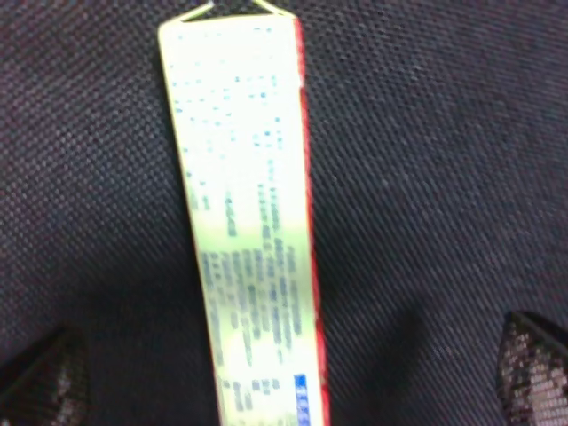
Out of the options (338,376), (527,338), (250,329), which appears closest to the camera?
(527,338)

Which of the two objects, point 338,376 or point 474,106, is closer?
point 474,106

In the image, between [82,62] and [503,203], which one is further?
[503,203]

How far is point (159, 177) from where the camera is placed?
13.8 cm

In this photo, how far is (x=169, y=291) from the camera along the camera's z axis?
5.94 inches

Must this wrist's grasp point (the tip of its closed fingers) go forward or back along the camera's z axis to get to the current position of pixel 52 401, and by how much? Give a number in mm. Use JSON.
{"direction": "back", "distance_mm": 28}

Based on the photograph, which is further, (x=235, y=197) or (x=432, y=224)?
(x=432, y=224)

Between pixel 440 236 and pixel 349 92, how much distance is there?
0.050 m

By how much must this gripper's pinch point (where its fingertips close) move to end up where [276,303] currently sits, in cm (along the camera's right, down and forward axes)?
(-0.6, -0.9, 1.5)

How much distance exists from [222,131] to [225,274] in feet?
0.116

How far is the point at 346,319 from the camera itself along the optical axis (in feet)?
0.526

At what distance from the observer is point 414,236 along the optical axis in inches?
6.00

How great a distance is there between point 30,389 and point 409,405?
12.4cm

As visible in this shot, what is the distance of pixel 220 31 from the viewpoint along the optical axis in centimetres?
11.1

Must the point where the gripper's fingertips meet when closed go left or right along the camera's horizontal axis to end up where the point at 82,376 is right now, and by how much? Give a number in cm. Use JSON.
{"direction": "left", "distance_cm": 4.3}

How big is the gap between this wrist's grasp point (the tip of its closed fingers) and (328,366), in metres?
0.050

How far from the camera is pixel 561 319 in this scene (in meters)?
0.169

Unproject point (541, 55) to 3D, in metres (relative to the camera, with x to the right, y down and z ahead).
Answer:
(0.066, -0.041, 0.137)

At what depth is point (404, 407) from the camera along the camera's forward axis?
17.6cm

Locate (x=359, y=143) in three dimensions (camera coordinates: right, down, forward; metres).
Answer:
(0.020, -0.019, 0.140)

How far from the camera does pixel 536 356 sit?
4.10 inches

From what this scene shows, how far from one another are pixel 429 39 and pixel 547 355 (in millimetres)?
78

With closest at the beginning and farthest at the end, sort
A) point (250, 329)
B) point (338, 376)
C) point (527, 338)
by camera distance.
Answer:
point (527, 338) → point (250, 329) → point (338, 376)

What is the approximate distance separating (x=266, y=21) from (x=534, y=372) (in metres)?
0.088

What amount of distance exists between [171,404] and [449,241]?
97 millimetres

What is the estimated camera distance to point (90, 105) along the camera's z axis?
5.12 inches

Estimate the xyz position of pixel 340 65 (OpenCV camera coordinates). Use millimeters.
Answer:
(14, -38, 133)
